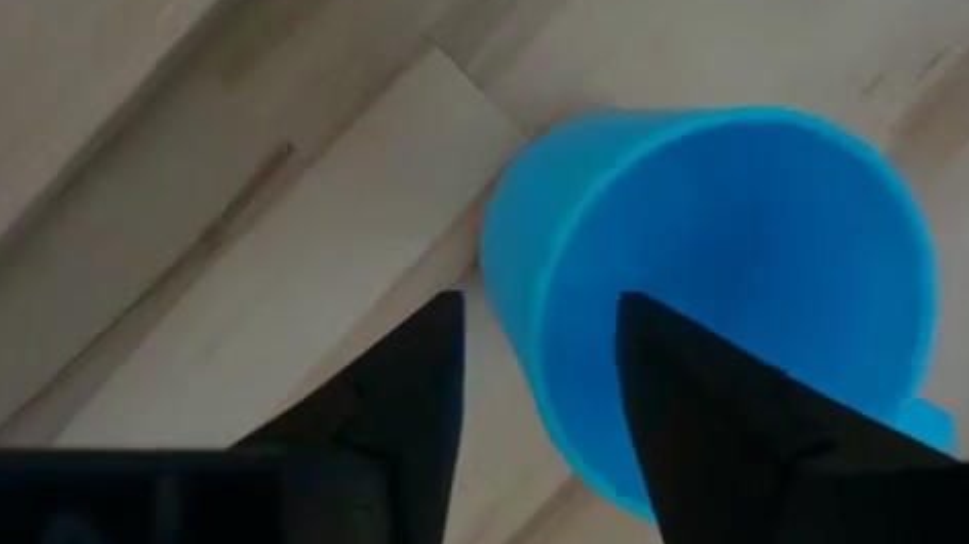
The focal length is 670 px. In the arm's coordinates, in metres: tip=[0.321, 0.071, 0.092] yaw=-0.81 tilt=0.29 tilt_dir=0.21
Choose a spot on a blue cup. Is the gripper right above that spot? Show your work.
Blue cup: at (733, 210)
Going straight down, the gripper lands at: (533, 312)
Error right in the picture ≈ 0.068 m
Error up in the picture ≈ 0.014 m
Picture right, in the arm's axes = (cos(yaw), sin(yaw)) = (cos(-0.81), sin(-0.81)) = (0.689, -0.724)
Picture up, in the arm's axes = (-sin(yaw), cos(yaw)) = (0.724, 0.689)
Move = error right * picture right + error up * picture up = 0.068 * (0.689, -0.724) + 0.014 * (0.724, 0.689) = (0.057, -0.040) m
Target = tip + move = (0.321, 0.071) + (0.057, -0.040) = (0.378, 0.031) m
Length of the move = sqrt(0.057^2 + (-0.040)^2) = 0.070 m
Lined up (within 0.02 m)? 0.070 >= 0.02, so no
